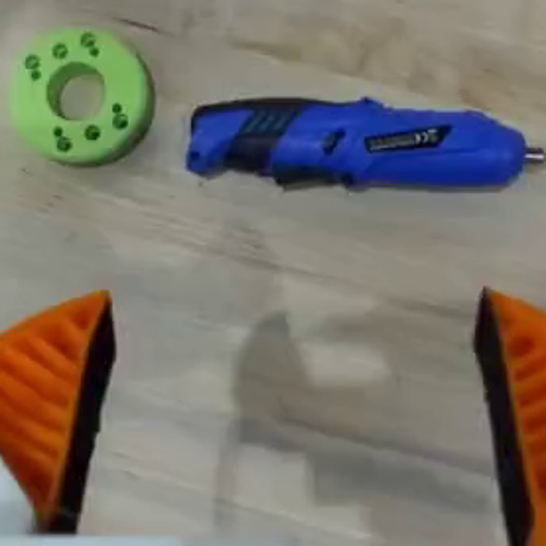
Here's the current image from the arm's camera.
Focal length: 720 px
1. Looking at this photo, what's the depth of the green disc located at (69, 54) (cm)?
45.7 centimeters
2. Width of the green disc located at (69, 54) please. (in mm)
90 millimeters
